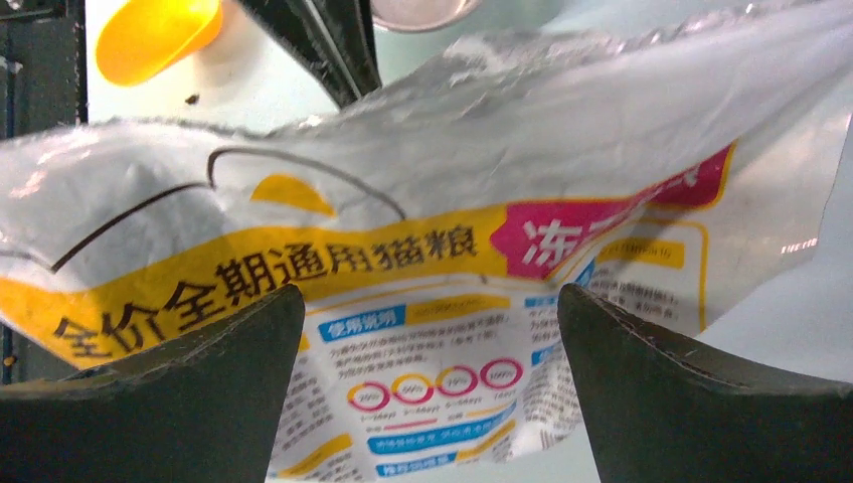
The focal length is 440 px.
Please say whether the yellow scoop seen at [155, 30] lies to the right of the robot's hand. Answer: no
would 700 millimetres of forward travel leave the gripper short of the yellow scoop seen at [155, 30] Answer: no
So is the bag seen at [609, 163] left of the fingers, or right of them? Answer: right
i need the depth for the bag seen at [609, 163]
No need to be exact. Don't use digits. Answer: one hundred eighteen millimetres
